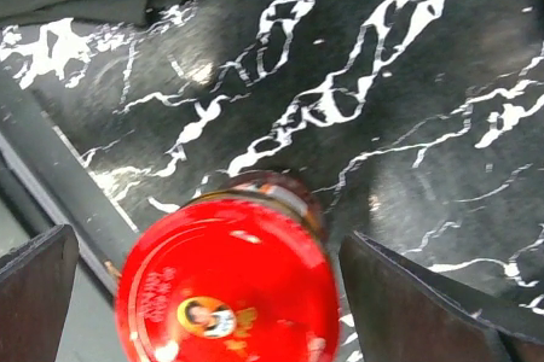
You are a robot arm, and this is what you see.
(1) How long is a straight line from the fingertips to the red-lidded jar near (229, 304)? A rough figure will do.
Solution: 26mm.
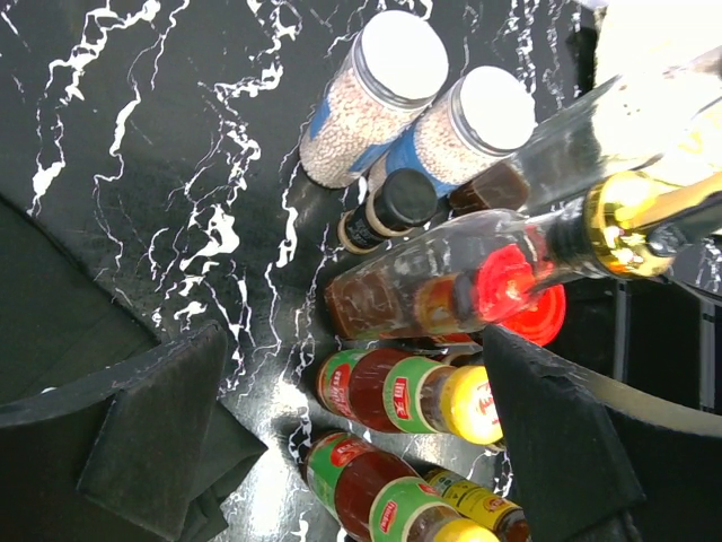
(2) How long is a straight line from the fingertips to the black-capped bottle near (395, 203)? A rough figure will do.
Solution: 156mm.
